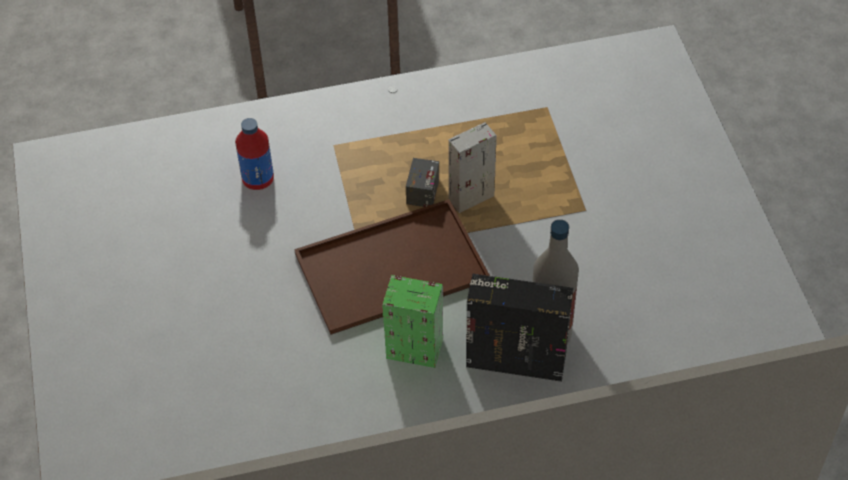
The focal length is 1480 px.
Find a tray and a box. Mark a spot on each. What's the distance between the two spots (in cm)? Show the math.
Tray: at (382, 252), depth ≈ 272.6 cm
Box: at (422, 182), depth ≈ 276.1 cm
Gap in the image plane ≈ 14.9 cm
Depth gap = 276.1 − 272.6 = 3.5 cm
Total distance = √(gap in the image plane² + depth gap²) = √(14.9² + 3.5²) = 15.3 cm
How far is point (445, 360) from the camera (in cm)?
258.6
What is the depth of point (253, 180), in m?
2.81
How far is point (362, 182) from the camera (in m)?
2.83
